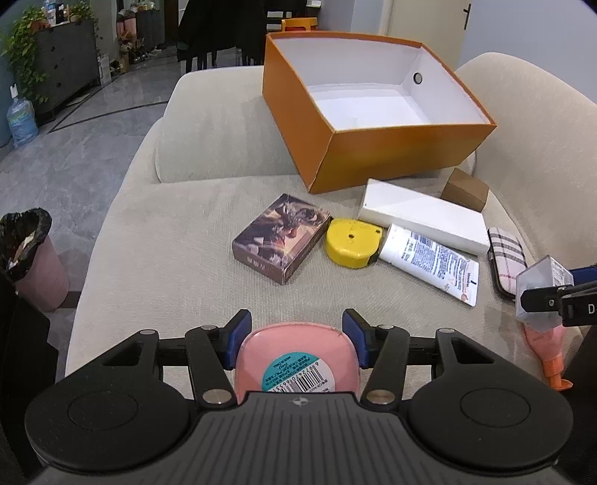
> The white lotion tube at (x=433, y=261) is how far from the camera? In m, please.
Approximately 0.233m.
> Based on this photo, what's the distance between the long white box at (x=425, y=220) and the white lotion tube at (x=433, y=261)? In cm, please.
Approximately 4.7cm.
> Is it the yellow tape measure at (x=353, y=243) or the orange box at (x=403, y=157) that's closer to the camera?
The yellow tape measure.
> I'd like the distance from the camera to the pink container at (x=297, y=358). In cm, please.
Approximately 9.7cm.
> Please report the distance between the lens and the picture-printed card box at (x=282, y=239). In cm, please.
Approximately 23.3cm.
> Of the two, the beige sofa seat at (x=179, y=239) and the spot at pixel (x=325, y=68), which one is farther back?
The spot at pixel (x=325, y=68).
